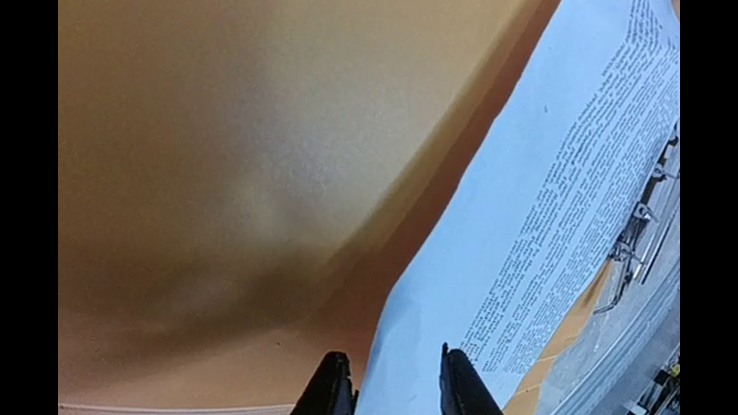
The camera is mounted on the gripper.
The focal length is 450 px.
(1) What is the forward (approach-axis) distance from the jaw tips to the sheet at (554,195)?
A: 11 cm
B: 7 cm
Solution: B
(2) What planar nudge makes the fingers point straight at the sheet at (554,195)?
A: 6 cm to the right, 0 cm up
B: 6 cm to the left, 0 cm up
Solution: A
